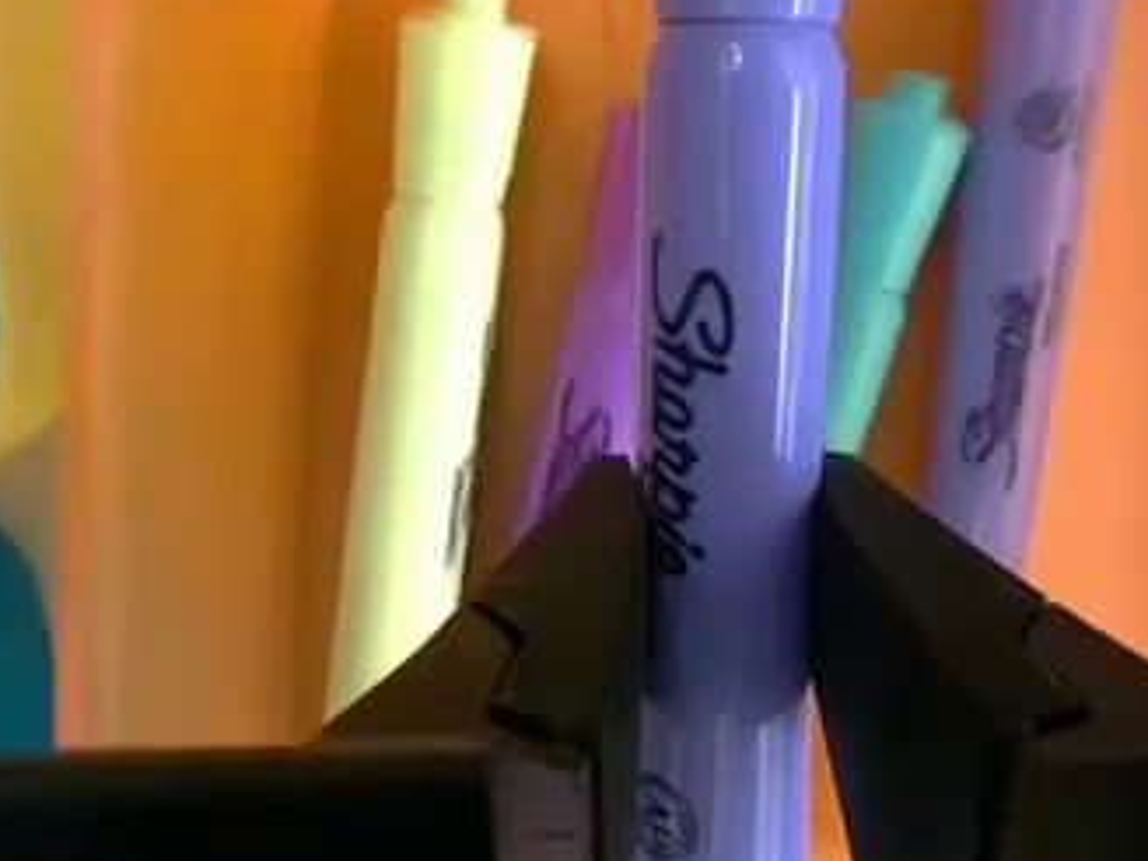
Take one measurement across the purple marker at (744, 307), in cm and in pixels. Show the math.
Actual size ≈ 1.5 cm
Edges: (642, 306), (831, 309)
Apparent size = √((831 − 642)² + (309 − 306)²) = 189 px
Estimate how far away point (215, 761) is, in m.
0.036
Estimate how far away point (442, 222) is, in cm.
15.7
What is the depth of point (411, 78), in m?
0.155
